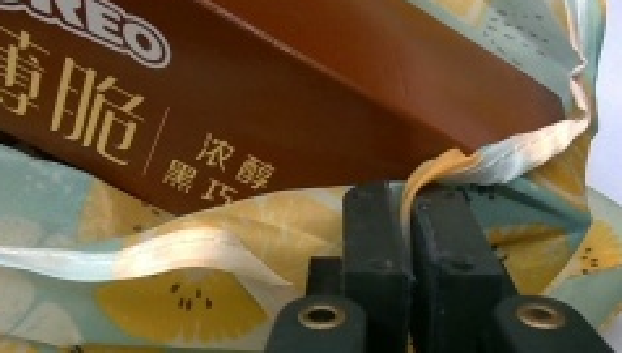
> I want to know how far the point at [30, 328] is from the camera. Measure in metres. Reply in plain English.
The distance from the camera to the point at [30, 328] is 0.127 m.
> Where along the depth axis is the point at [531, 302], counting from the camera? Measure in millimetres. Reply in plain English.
The distance between the lens and the point at [531, 302] is 71 mm.
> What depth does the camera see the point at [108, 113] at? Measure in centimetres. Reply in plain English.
In this image, the depth of the point at [108, 113] is roughly 11.5 cm.
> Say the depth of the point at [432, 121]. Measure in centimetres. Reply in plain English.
The depth of the point at [432, 121] is 10.3 cm.
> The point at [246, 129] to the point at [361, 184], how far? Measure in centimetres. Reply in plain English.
A straight line from the point at [246, 129] to the point at [361, 184] would be 2.4 cm long.
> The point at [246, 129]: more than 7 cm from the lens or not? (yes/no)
yes
